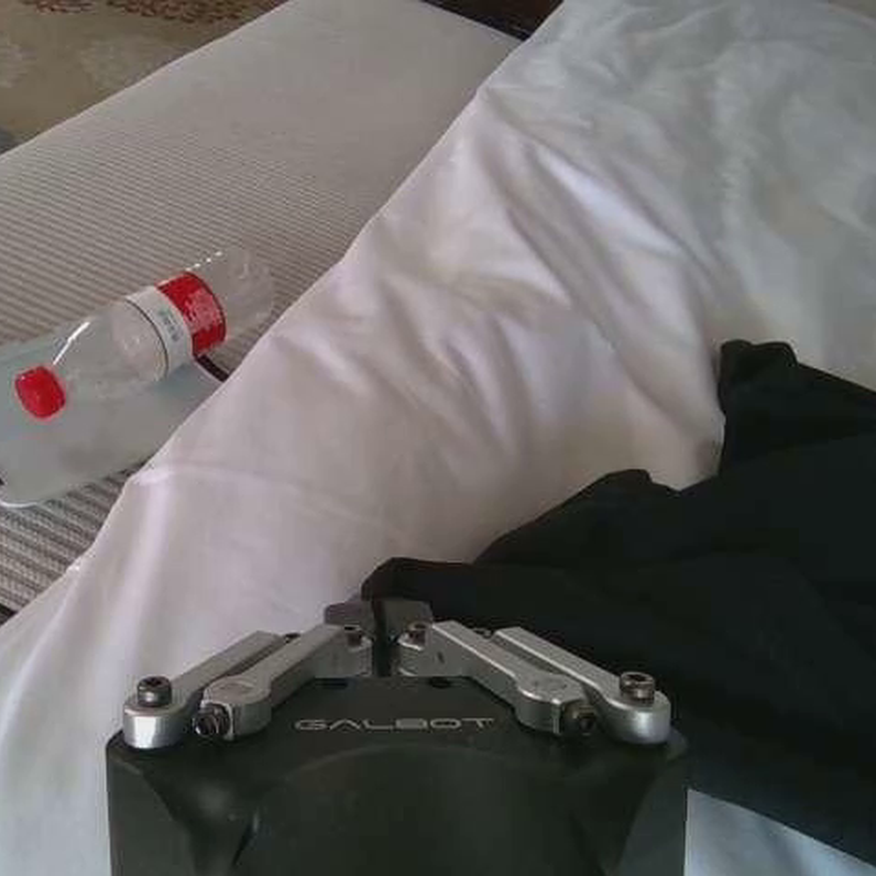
### What's the range from the camera to the dark fabric at <755, 587>?
(A) 41.3 centimetres
(B) 118.6 centimetres
(C) 24.4 centimetres
(D) 70.0 centimetres
C

### Looking at the plastic bottle, how wide is it?
(A) 8.6 centimetres
(B) 5.8 centimetres
B

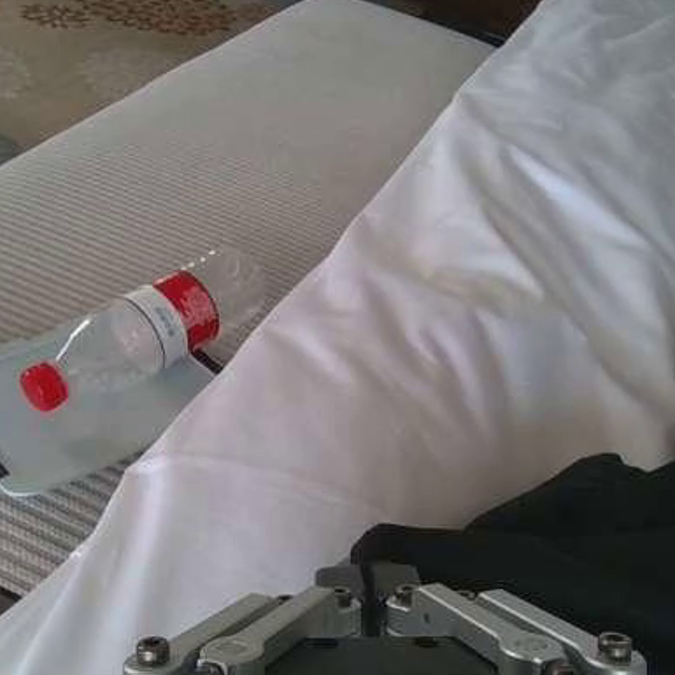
### What's the range from the camera to the plastic bottle?
(A) 50.3 centimetres
(B) 35.8 centimetres
(C) 70.7 centimetres
A

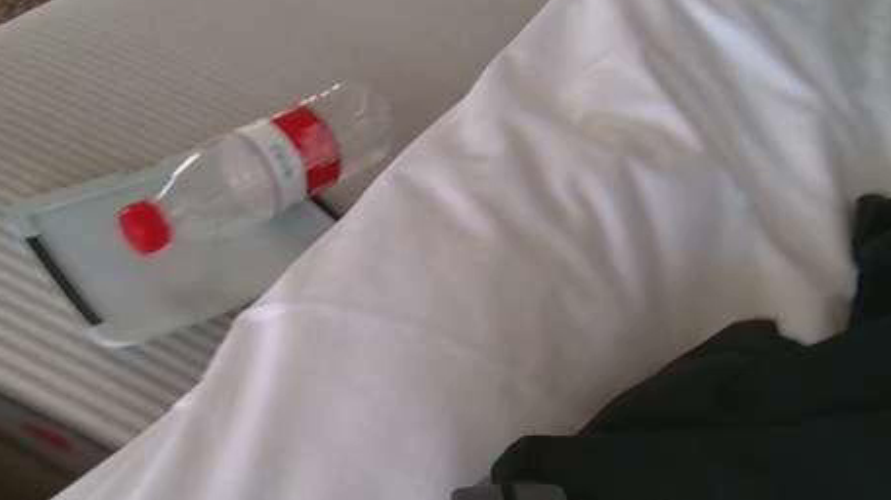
### What's the range from the camera to the plastic bottle?
(A) 50.4 centimetres
(B) 87.8 centimetres
A

